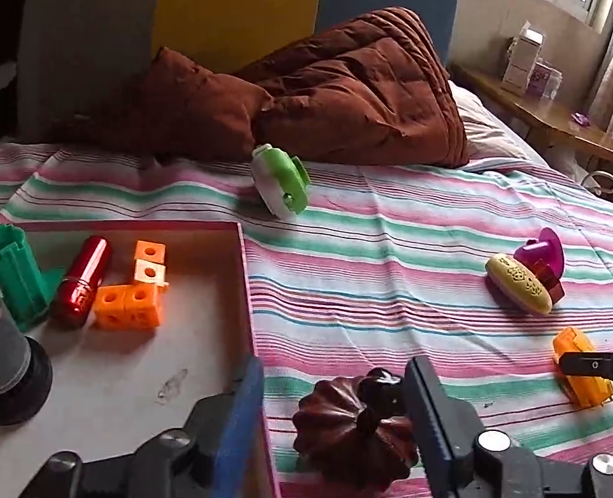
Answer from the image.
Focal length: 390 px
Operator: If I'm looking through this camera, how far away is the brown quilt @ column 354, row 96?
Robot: The camera is 440 mm from the brown quilt @ column 354, row 96.
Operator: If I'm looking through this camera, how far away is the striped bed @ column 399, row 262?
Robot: The camera is 328 mm from the striped bed @ column 399, row 262.
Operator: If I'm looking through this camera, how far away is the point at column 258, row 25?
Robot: The camera is 799 mm from the point at column 258, row 25.
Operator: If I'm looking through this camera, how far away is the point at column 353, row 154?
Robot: The camera is 439 mm from the point at column 353, row 154.
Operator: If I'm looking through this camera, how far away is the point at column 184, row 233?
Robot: The camera is 268 mm from the point at column 184, row 233.
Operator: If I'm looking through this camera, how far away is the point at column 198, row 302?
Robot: The camera is 248 mm from the point at column 198, row 302.
